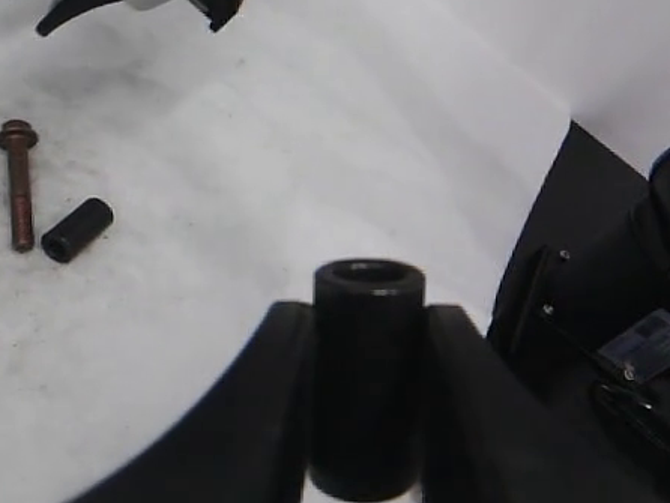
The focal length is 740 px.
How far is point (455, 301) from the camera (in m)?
0.49
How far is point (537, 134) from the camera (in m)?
0.70
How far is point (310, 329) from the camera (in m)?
0.10
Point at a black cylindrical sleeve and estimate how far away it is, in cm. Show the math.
Location: (368, 388)
Edge pixels: (366, 502), (370, 259)
Apparent size = √((370 - 366)² + (502 - 259)²) = 243 px
Physical size ≈ 3.6 cm
Distance from the camera = focal length · physical size / apparent size = 740 · 3.6 / 243 = 11.0 cm
